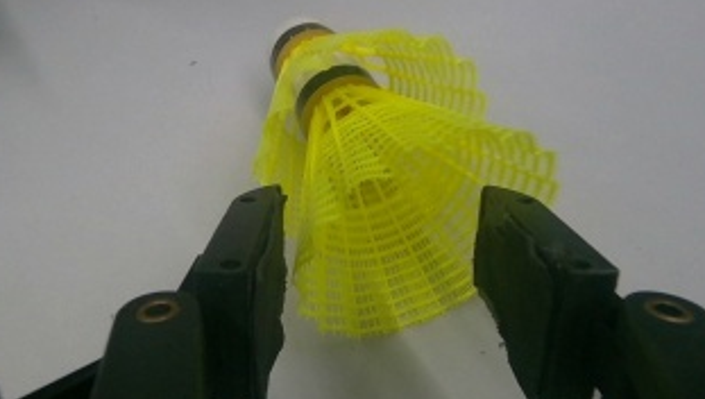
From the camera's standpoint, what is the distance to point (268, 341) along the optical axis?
0.262ft

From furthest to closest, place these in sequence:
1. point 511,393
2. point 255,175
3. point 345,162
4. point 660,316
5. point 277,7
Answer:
point 277,7 → point 255,175 → point 511,393 → point 345,162 → point 660,316

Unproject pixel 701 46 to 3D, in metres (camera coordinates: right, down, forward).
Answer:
(0.144, -0.063, 0.204)

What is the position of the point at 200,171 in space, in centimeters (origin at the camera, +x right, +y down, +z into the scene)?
(-5.0, -0.9, 16.0)

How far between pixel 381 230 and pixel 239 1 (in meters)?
0.131

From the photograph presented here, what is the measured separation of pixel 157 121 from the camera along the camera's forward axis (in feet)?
0.564

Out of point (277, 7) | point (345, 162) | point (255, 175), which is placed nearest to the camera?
point (345, 162)

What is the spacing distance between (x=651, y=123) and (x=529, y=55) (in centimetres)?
5.1

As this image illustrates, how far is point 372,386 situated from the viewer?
0.412 ft

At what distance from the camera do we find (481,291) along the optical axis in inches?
3.89

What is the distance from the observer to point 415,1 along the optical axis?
0.706 feet

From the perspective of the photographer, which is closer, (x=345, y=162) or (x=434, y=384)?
(x=345, y=162)

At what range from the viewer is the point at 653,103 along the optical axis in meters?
0.185

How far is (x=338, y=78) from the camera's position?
0.125 m

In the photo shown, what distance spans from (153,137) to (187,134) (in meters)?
0.012

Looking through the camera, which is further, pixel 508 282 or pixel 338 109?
pixel 338 109

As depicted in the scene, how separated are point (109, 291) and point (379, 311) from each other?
0.076m

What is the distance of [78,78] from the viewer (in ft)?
0.599

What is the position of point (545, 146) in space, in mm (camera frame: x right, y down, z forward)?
(66, -18, 171)

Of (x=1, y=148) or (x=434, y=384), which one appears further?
(x=1, y=148)

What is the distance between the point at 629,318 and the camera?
0.215 feet

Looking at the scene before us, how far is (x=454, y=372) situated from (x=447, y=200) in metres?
0.045

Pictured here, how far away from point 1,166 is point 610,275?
178 mm
